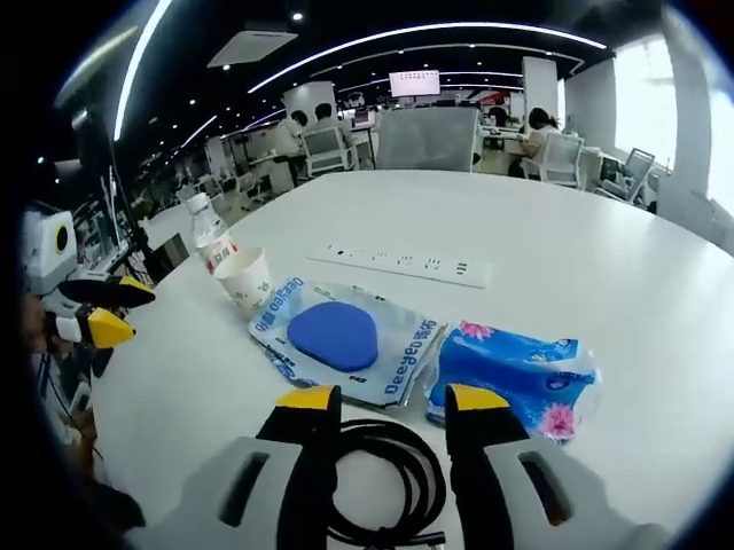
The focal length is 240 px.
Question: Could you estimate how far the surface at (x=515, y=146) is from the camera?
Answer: About 2.076 meters.

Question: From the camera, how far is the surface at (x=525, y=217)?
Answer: About 0.475 meters.

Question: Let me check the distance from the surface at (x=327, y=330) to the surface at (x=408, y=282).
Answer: About 0.134 meters.

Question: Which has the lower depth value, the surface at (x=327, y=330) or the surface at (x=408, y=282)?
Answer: The surface at (x=327, y=330).

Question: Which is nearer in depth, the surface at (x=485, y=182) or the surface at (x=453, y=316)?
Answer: The surface at (x=453, y=316).

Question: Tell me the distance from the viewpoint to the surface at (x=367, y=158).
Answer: About 3.236 meters.

